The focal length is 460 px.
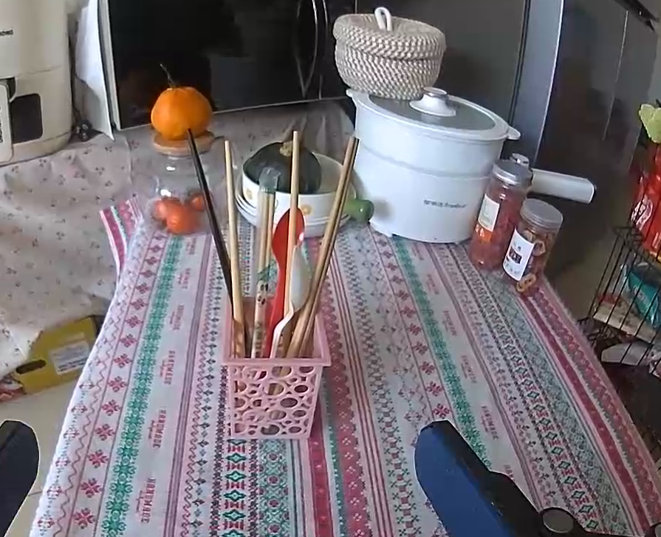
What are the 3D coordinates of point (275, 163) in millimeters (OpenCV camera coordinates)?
(-72, -143, 604)

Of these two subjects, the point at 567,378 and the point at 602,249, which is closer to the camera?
the point at 567,378

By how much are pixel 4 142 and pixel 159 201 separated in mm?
248

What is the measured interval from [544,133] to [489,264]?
0.324 metres

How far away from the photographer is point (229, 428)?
37.5 cm

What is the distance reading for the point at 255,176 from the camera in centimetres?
60.6

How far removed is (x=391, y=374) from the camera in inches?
17.98

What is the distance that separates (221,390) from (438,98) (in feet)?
1.633

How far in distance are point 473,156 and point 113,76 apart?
1.693 feet

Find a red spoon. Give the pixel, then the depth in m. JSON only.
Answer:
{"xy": [281, 237], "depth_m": 0.362}

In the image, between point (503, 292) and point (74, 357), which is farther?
point (74, 357)

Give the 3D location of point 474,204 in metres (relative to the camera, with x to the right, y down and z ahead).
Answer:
(0.210, -0.092, 0.629)

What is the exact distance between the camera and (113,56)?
0.547 meters

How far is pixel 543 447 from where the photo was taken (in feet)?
1.288

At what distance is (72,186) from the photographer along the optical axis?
64.5cm

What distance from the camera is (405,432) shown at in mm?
397

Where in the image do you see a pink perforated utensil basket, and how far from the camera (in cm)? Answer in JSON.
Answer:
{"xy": [277, 388], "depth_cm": 33.7}

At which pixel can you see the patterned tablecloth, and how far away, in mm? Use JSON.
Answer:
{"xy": [428, 373], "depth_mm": 464}

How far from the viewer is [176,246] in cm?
59.0

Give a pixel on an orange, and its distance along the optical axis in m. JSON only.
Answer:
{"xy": [181, 114], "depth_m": 0.547}

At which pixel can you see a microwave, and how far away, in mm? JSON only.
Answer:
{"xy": [221, 40], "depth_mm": 651}

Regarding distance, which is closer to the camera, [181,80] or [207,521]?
[207,521]
